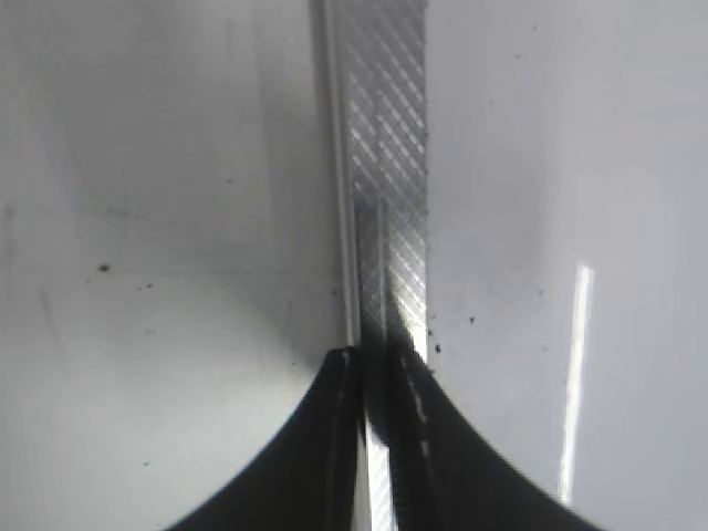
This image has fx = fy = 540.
Along the viewing direction, how far away is the spot at (587, 87)? Tell me briefly. 12cm, roughly.
So how far away from us is the spot at (537, 149) in this picture? Tell me briefly. About 12cm from the camera.
Guess how far the spot at (176, 214) is from the lens. Tell me briefly. Estimated at 11cm.
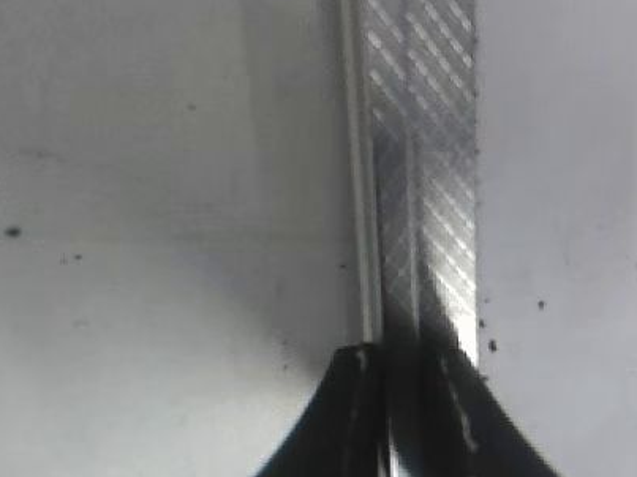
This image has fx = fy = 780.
Along the viewing direction, how far away is the spot at (334, 318)? Tell me briefly. 13cm, roughly.
So how far away from us is the spot at (471, 225) in this picture? Tell me briefly. About 12cm from the camera.
Guess how far the spot at (106, 258) is from the lens. Tell me briefly. Estimated at 12cm.
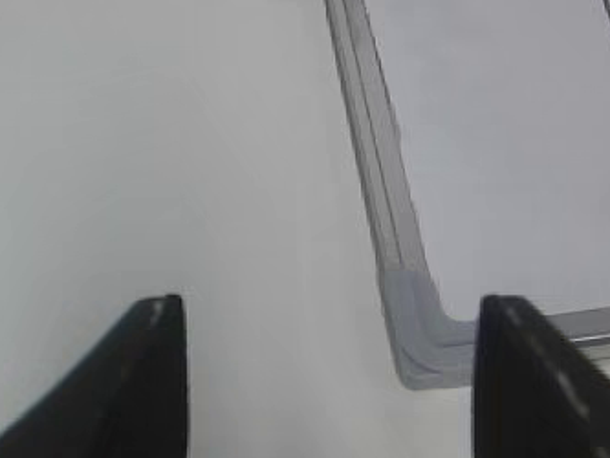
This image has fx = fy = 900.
Along the viewing direction, how far away is the spot at (409, 30)? Tell me briefly. 45cm, roughly.
So how far away from us is the spot at (380, 143) in this picture? Tell me briefly. About 42cm from the camera.
Guess how far the spot at (389, 43) is from the lens. Tell me briefly. Estimated at 45cm.
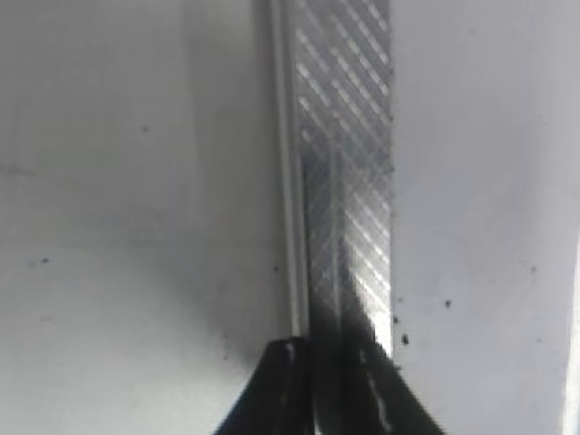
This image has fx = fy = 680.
Along the viewing direction, how far away is the spot at (195, 223)? Tell me briefly. 12cm, roughly.
So how far away from us is the spot at (229, 68) in this picture? Tell me briefly. About 11cm from the camera.
Guess how far the spot at (379, 251) is from the lens. Tell me briefly. Estimated at 12cm.
